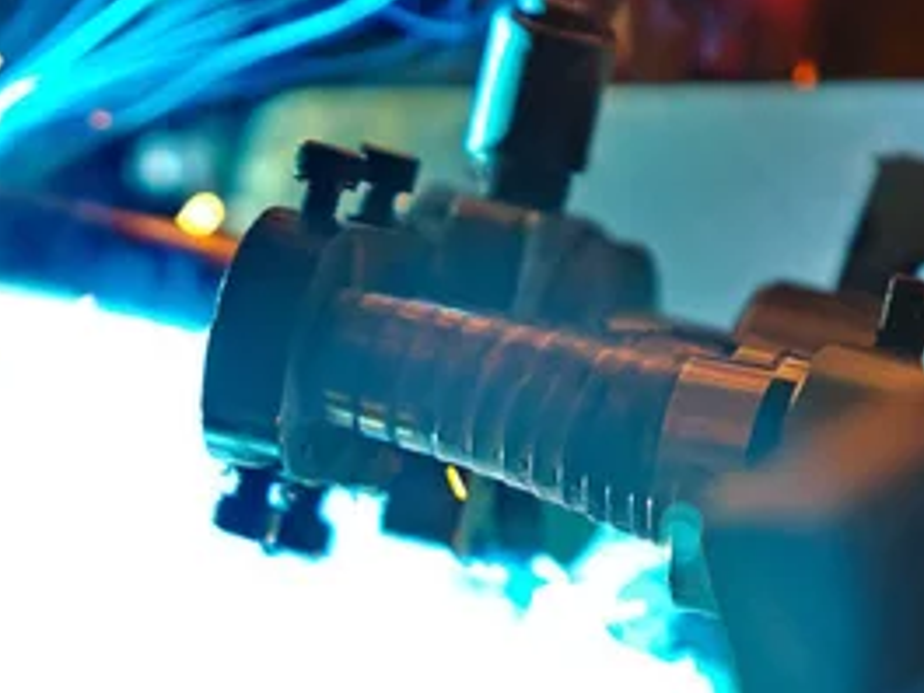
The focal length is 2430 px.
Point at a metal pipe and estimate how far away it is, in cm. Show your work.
Pixel: (530, 404)
Endpoints: (295, 369), (771, 439)
Size in the image = √((771 - 295)² + (439 - 369)²) = 481 px
Real size ≈ 12.0 cm
Depth = focal length × real size / size in the image = 2430 × 12.0 / 481 = 60.6 cm
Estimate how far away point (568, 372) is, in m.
0.601
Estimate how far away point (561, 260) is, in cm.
71.4
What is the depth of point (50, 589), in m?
0.811
